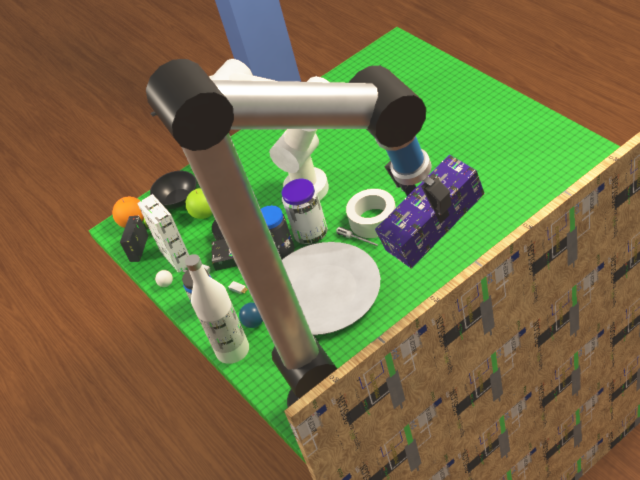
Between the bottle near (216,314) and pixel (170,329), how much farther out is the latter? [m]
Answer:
about 1.48 m
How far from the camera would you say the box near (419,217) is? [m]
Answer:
about 1.78 m
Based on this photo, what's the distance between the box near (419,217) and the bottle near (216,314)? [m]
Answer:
about 0.50 m
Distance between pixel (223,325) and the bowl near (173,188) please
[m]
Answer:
about 0.63 m
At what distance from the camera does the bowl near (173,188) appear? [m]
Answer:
about 2.56 m
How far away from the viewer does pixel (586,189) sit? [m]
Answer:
about 2.00 m
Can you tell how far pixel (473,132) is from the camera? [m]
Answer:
about 2.48 m
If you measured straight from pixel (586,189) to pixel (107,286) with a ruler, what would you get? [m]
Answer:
about 2.19 m
